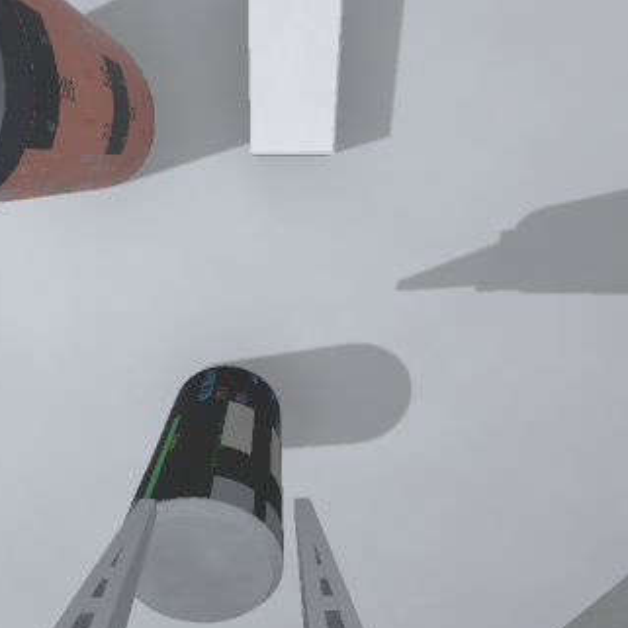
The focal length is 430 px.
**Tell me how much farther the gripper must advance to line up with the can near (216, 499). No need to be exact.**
3 cm.

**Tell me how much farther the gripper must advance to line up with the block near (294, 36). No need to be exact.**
10 cm.

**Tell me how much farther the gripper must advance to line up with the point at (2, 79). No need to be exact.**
3 cm.

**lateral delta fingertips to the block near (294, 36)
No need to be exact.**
Right 2 cm.

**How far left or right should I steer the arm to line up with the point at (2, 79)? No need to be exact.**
Left 5 cm.

